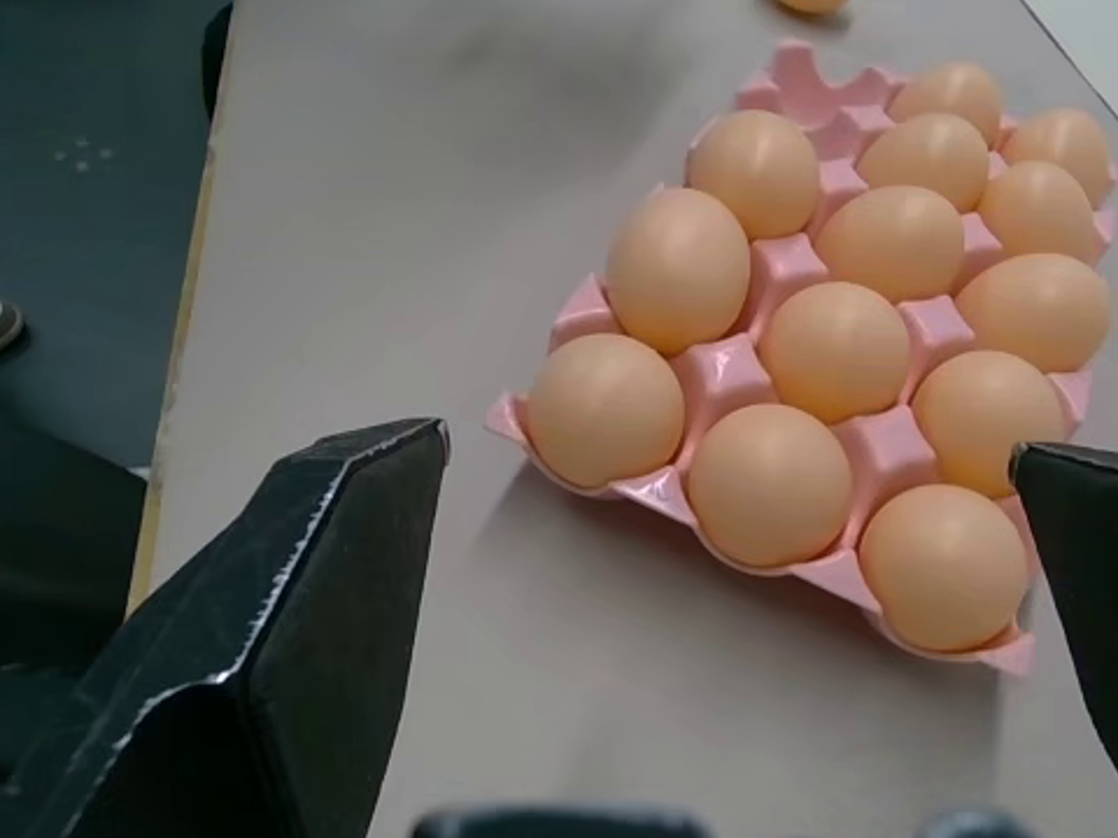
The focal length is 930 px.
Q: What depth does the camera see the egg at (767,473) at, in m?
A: It's roughly 0.210 m from the lens.
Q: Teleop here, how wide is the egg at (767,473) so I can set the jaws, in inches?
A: Somewhere near 1.5 in.
